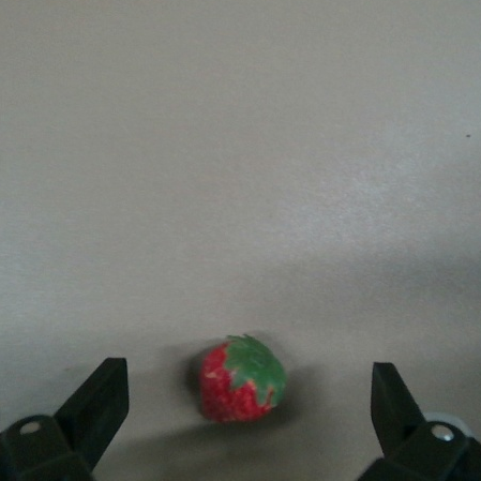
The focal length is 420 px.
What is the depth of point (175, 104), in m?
0.189
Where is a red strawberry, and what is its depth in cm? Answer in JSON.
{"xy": [243, 378], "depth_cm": 14.9}
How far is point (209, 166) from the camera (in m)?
0.187
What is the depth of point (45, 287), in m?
0.169
